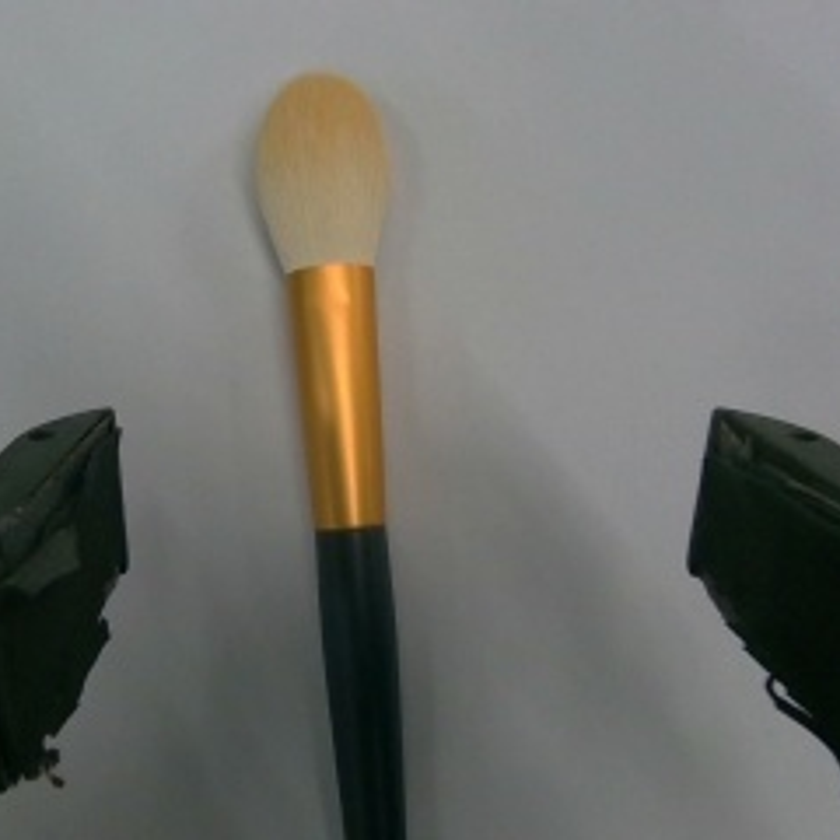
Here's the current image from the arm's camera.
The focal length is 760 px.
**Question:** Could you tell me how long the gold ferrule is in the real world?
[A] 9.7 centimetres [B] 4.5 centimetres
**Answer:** [B]

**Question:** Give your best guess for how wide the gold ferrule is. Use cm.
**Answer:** 1.3 centimetres.

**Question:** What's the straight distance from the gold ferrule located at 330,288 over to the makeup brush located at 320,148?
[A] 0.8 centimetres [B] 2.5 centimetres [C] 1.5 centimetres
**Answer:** [B]

